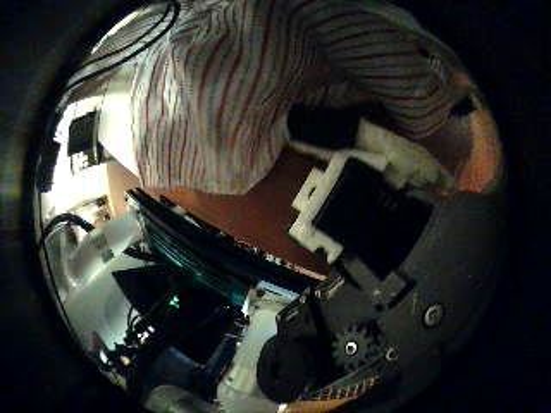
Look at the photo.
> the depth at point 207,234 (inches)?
9.3
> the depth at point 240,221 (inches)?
3.3
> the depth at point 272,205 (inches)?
2.8
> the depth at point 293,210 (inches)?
2.7
